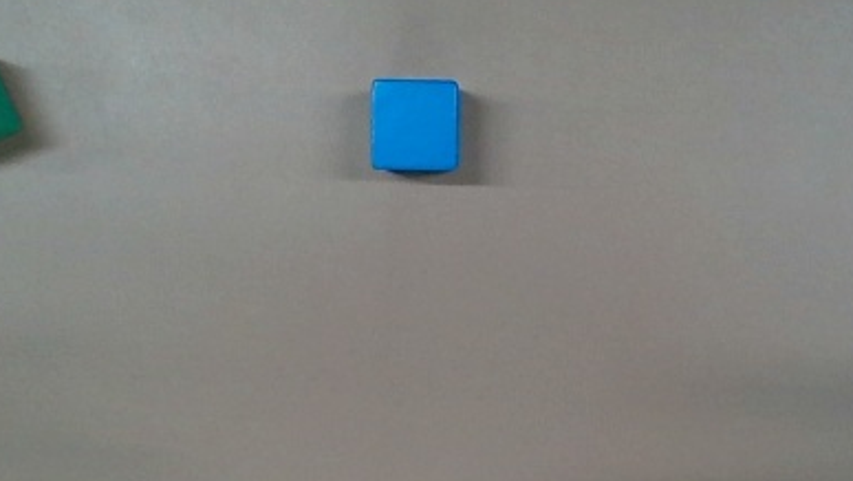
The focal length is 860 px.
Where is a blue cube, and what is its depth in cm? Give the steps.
Position in the image: (415, 115)
Endpoints: (416, 80), (416, 170)
Apparent size = 170 - 80 = 90 px
True size ≈ 4.9 cm
Distance from the camera = focal length × true size / apparent size = 860 × 4.9 / 90 = 46.8 cm
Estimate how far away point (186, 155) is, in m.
0.541
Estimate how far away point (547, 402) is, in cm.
56.5
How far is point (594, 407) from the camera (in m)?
0.564
